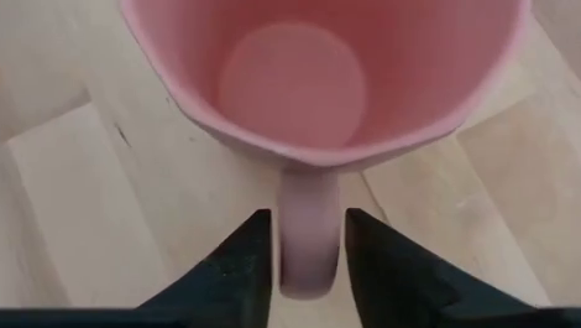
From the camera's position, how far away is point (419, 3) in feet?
0.396

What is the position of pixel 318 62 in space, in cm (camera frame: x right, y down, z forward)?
(1.1, -4.0, 16.0)

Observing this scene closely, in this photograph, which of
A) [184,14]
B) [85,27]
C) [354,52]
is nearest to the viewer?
[184,14]

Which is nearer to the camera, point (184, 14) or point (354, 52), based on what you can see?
point (184, 14)

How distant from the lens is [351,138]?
0.503 ft

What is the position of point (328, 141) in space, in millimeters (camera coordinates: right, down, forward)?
(14, -9, 155)

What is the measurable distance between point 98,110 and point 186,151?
43mm

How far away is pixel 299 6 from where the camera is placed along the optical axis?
153mm

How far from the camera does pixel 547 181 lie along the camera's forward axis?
185 millimetres

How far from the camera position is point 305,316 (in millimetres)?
167

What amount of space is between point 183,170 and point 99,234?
0.142 feet

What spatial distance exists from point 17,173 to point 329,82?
0.137 m

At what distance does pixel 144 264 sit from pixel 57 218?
0.041 meters

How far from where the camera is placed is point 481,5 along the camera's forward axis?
99 mm

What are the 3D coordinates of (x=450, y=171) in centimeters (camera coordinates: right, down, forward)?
(7.1, 0.3, 18.2)

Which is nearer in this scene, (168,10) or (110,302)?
(168,10)

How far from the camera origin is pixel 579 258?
7.08 inches

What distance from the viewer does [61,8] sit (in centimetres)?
18.1

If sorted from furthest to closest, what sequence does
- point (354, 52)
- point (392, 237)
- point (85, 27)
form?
point (85, 27) > point (354, 52) > point (392, 237)

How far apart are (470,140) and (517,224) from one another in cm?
4.2

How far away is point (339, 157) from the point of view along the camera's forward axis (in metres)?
0.079

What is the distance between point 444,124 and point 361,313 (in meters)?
0.046

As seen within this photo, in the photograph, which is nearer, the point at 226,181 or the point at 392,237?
the point at 392,237
